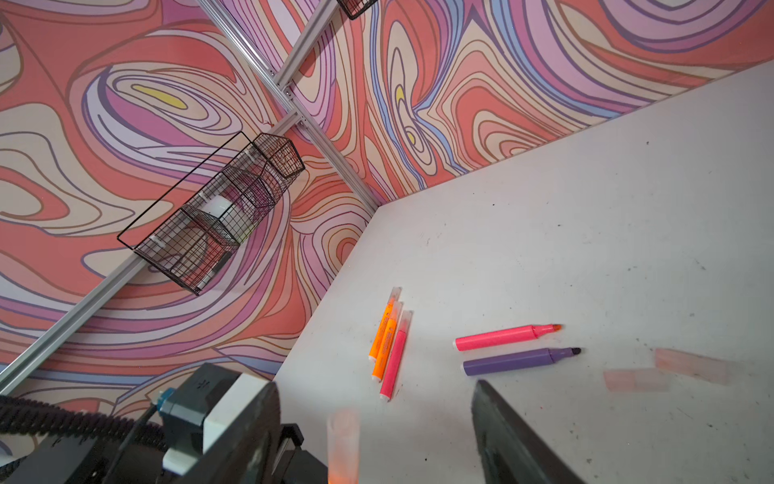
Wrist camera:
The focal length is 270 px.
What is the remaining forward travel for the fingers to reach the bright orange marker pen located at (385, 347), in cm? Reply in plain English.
The forward offset of the bright orange marker pen located at (385, 347) from the gripper's fingertips along the approach axis is 26 cm.

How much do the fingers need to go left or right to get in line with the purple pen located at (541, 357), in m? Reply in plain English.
To line the gripper up with the purple pen located at (541, 357), it needs to move 0.18 m to the right.

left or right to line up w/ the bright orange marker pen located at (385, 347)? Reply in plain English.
To line up with the bright orange marker pen located at (385, 347), the gripper must shift right.

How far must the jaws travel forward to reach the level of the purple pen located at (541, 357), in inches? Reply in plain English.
Along where the gripper points, the separation between its tips and the purple pen located at (541, 357) is 5 in.

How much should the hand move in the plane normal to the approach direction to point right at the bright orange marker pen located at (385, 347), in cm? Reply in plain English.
The in-plane displacement from the gripper axis to the bright orange marker pen located at (385, 347) amounts to 3 cm to the right and 25 cm down.

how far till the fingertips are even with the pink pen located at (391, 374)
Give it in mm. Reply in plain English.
Moving straight along its axis, the tool tip reaches the level of the pink pen located at (391, 374) after 208 mm.

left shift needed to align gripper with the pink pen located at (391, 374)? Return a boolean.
False

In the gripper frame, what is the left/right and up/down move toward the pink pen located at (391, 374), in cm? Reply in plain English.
The sideways and vertical offset from the gripper's axis to the pink pen located at (391, 374) is 3 cm to the right and 25 cm down.

